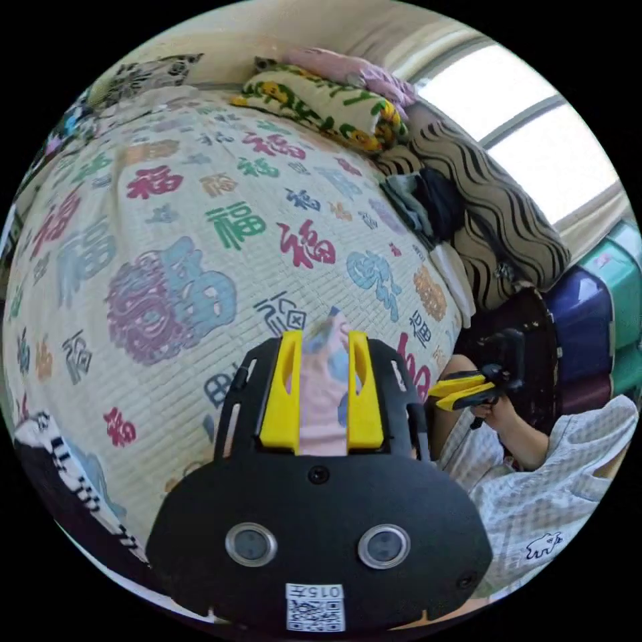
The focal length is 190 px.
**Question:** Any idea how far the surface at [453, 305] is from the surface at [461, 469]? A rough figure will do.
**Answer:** A straight line from the surface at [453, 305] to the surface at [461, 469] would be 528 millimeters long.

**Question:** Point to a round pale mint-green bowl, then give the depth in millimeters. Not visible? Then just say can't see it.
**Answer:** can't see it

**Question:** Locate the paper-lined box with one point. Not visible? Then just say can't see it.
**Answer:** can't see it

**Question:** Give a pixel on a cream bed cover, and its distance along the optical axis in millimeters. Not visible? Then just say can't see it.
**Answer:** [200, 200], 248 millimeters

